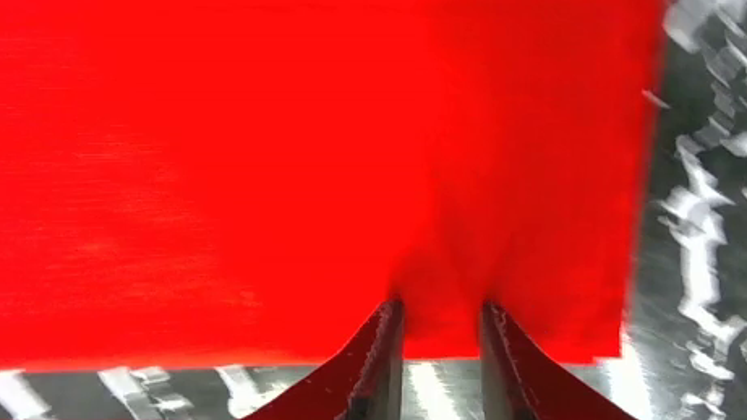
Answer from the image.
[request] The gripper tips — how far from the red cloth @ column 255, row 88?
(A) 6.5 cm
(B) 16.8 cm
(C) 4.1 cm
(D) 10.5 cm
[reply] (A) 6.5 cm
